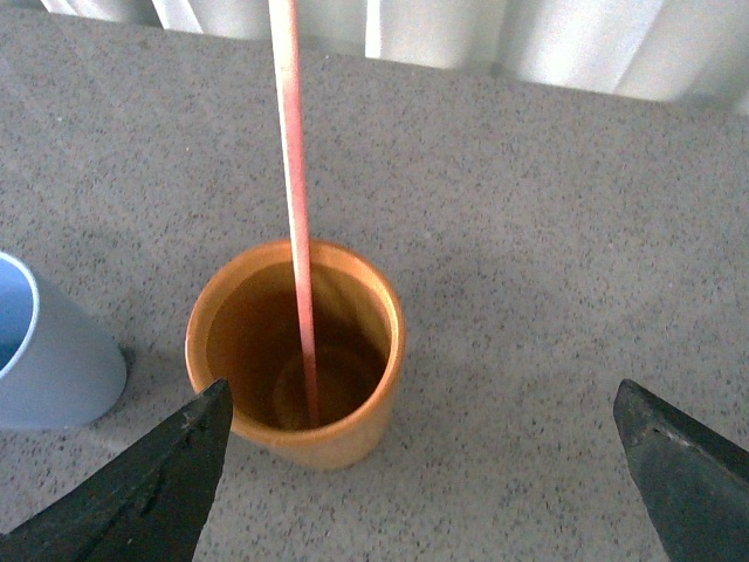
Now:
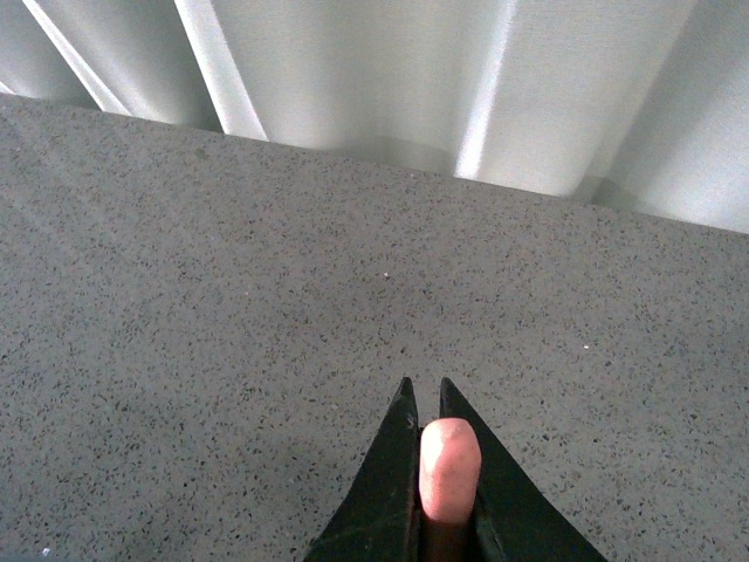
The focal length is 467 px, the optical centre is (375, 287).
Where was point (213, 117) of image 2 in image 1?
[153, 15]
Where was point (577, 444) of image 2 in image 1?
[450, 238]
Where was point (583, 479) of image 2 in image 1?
[453, 260]
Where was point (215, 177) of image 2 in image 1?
[158, 63]
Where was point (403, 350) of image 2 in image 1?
[317, 182]
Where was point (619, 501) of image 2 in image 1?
[479, 273]
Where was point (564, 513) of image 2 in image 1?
[437, 283]
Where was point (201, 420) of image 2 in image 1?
[155, 239]
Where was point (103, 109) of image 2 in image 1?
[50, 10]
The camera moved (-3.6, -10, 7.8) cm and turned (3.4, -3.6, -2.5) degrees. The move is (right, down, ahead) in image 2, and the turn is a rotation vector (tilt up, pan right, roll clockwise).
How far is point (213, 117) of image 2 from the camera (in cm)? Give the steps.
Match in image 1: (153, 15)
Lens distortion: small
Without the rotation = (153, 15) rotated by (-3.4, 3.6, 2.5) degrees = (205, 49)
Disparity in y = 49 - 117 = -68 px
Pixels from centre = 49 - 287 = -238 px
Depth = (focal length * move down - pixels from centre * move ahead) / disparity = (467 * (-10) - (-238) * 7.8) / (-68) = (-4670 - (-1856.4)) / (-68) = -2813.6 / (-68) = 41.4 cm
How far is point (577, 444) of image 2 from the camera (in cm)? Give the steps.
Match in image 1: (450, 238)
Lens distortion: small
Without the rotation = (450, 238) rotated by (-3.4, 3.6, 2.5) degrees = (482, 269)
Disparity in y = 269 - 444 = -175 px
Pixels from centre = 269 - 287 = -18 px
Depth = (focal length * move down - pixels from centre * move ahead) / disparity = (467 * (-10) - (-18) * 7.8) / (-175) = (-4670 - (-140.4)) / (-175) = -4529.6 / (-175) = 25.9 cm
